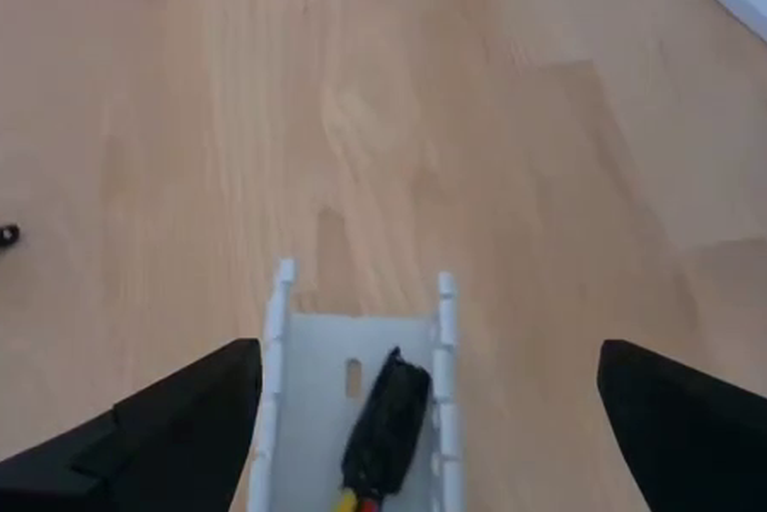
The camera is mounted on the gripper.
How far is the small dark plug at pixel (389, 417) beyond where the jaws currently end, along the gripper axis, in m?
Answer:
0.044 m
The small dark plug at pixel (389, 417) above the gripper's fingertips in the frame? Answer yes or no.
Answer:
No
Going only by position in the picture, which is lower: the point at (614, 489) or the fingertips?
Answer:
The point at (614, 489)
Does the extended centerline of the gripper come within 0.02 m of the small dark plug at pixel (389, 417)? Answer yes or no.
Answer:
No
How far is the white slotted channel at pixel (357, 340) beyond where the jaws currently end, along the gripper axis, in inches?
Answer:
2.7 in
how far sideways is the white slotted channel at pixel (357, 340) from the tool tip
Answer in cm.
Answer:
2.1 cm to the left
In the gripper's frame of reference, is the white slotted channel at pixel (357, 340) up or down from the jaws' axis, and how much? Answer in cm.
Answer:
3.0 cm down
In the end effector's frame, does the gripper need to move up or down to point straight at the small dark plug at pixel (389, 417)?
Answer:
Down
